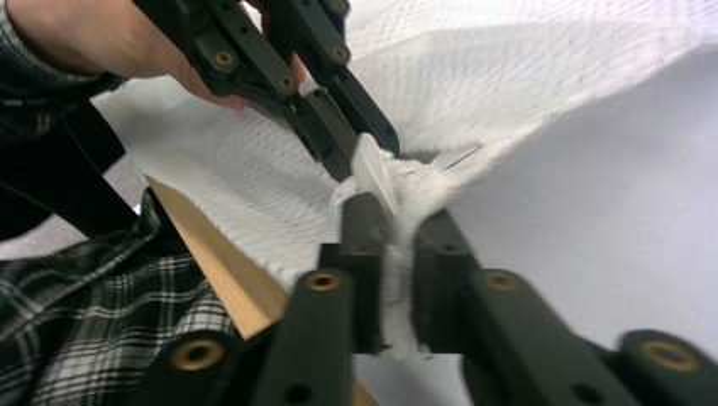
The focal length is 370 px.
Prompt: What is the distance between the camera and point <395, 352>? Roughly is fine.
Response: 8 centimetres

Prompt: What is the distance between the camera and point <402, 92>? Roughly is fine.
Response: 18 centimetres

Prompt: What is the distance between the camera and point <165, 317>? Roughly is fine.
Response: 26 centimetres

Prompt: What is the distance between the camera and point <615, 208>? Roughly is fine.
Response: 15 centimetres

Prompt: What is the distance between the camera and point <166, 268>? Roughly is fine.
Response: 29 centimetres

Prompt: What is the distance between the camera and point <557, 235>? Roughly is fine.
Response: 15 centimetres

